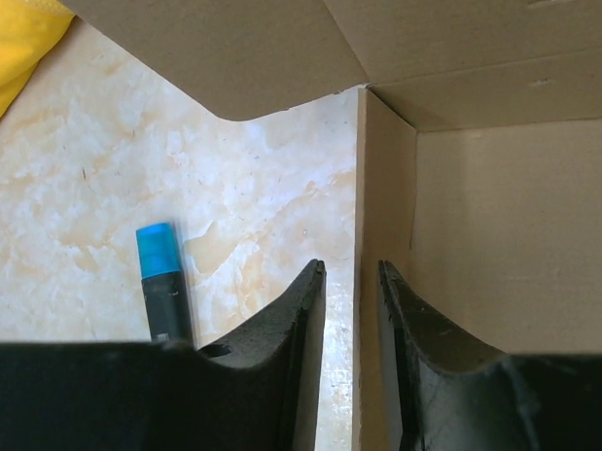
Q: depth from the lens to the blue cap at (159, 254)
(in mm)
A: 259 millimeters, roughly.
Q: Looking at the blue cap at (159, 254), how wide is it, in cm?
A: About 2.4 centimeters, judging by the image.
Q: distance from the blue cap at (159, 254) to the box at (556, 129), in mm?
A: Approximately 232 millimeters.
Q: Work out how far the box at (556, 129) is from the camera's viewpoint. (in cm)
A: I'd estimate 19.0 centimeters.
